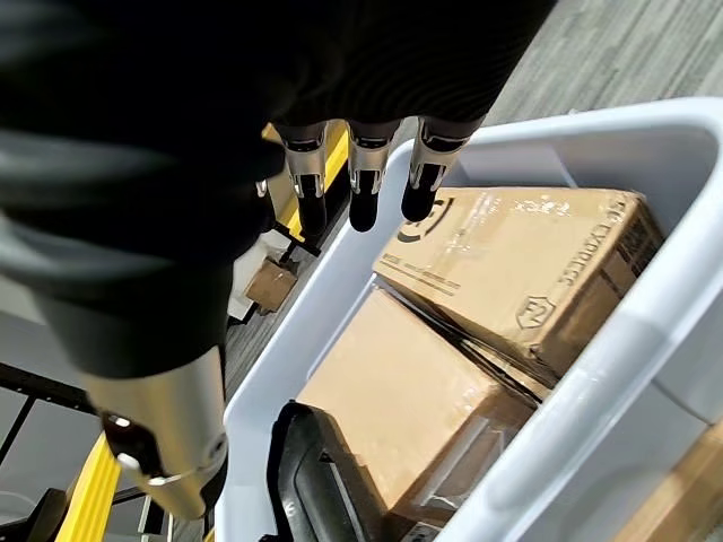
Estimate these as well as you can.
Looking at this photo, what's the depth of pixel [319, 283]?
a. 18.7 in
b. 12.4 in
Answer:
a
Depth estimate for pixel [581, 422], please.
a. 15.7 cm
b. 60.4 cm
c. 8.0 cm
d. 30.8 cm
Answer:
a
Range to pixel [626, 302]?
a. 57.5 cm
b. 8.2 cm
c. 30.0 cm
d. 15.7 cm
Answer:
d
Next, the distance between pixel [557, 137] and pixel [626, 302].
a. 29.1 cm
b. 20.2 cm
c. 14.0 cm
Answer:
c
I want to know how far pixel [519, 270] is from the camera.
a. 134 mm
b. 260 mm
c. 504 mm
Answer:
b
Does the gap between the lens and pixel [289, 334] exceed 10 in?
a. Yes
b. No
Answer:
a
